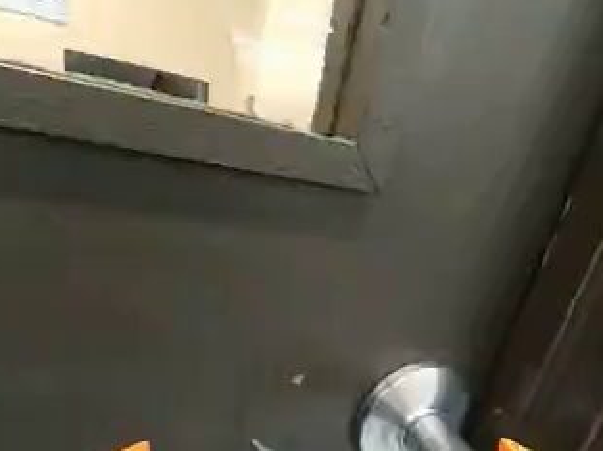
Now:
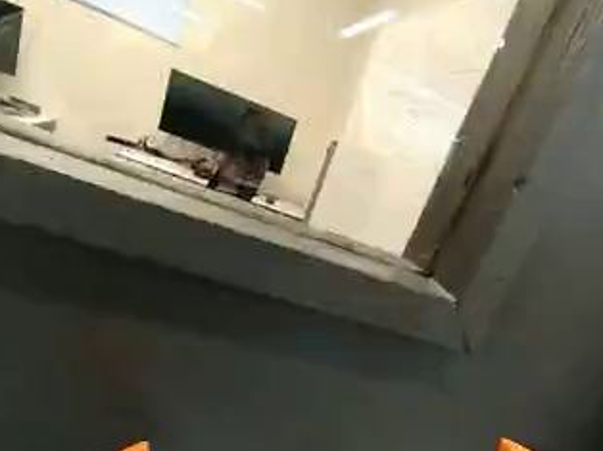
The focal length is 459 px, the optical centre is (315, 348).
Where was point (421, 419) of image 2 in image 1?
[356, 269]
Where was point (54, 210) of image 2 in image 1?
out of view
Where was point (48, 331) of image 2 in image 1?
[1, 225]
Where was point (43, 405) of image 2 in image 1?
[13, 301]
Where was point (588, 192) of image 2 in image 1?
[453, 27]
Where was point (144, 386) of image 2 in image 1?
[101, 269]
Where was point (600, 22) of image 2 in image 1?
out of view
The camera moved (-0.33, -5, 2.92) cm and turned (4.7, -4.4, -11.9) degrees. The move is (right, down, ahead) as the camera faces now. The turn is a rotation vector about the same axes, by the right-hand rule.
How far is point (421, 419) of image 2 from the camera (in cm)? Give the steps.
Match in image 1: (356, 269)
Lens distortion: small
With the camera's turn undone = (356, 269) rotated by (-4.7, 4.4, 11.9) degrees = (403, 320)
Parallax in y = 320 − 419 = -99 px
Pixels from centre = 320 − 348 = -28 px
Depth = (focal length × move down − pixels from centre × move ahead) / parallax = (459 × (-5) − (-28) × 2.92) / (-99) = (-2295 − (-81.76)) / (-99) = -2213.24 / (-99) = 22.4 cm
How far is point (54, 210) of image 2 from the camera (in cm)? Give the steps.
Match in image 1: out of view, so can't triangulate
Estimated depth ≈ 13.9 cm
